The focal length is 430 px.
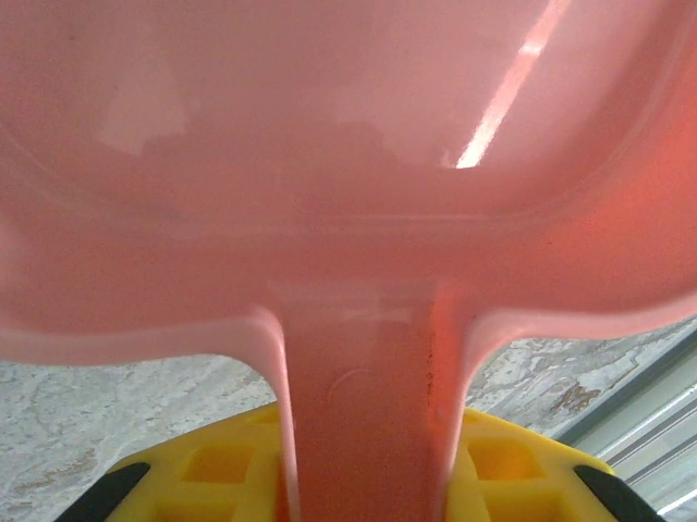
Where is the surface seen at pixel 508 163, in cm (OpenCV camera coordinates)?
(3.5, -2.2, 9.6)

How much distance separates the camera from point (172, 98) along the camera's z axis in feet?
0.26

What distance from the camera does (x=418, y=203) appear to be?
0.10 metres

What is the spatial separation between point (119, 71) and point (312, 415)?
0.228 feet

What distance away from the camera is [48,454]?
0.14 meters

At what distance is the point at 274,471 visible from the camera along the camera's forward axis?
0.205 feet

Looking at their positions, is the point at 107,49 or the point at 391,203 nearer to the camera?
the point at 107,49

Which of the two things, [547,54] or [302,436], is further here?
[547,54]

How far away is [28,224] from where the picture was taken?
0.08m

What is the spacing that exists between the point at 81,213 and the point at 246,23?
50mm

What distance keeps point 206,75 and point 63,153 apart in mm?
32

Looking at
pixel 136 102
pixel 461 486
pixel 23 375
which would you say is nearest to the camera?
pixel 461 486

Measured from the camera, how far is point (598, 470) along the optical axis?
0.06m

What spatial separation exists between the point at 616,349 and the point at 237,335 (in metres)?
0.14

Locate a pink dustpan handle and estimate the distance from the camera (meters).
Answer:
[365,353], 0.062 meters

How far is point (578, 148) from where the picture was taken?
3.80 inches

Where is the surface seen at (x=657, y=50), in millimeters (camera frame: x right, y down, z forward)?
(64, -44, 89)

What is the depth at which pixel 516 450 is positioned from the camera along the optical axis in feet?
0.22
